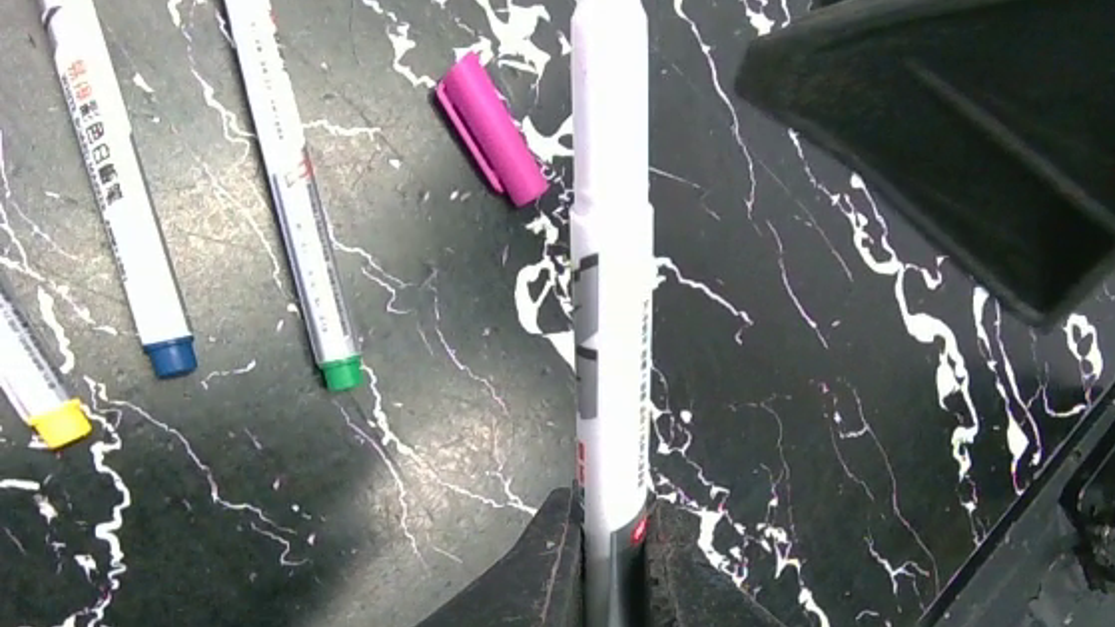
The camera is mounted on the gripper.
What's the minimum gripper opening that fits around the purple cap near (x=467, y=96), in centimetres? 1.4 centimetres
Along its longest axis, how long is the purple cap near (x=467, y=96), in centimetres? I'd guess 4.0 centimetres.
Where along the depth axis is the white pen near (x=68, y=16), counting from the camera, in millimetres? About 161 millimetres.
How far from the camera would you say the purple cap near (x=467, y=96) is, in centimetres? The camera is 20.9 centimetres from the purple cap near (x=467, y=96).
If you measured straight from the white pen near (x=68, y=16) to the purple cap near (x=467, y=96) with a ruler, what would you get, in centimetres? They're about 8.8 centimetres apart.
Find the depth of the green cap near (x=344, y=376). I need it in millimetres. Approximately 195 millimetres.
